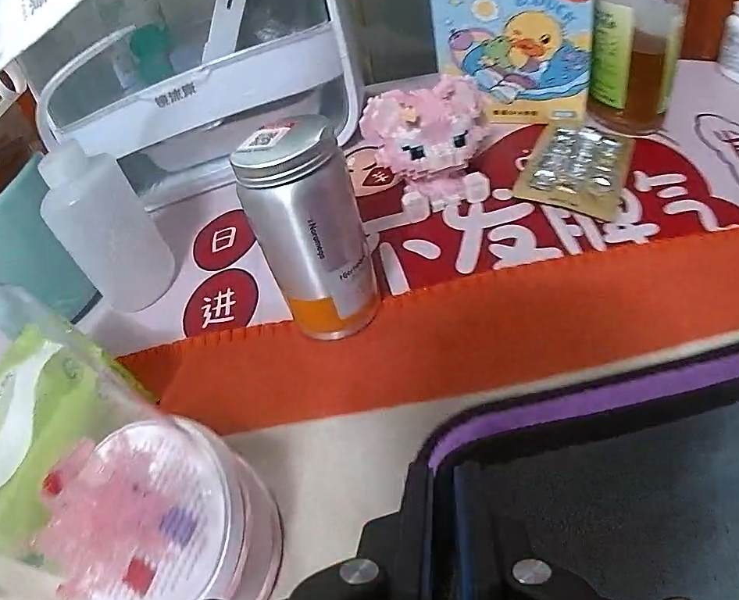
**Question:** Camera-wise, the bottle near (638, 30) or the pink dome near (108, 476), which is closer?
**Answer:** The pink dome.

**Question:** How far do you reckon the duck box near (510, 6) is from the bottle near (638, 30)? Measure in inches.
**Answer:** 3.8 inches.

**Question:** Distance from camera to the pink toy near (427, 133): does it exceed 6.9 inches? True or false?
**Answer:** True.

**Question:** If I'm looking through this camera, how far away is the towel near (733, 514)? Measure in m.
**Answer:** 0.142 metres.

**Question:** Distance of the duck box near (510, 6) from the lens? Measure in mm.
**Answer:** 298 millimetres.

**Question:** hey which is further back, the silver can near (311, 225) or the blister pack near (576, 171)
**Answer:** The blister pack.

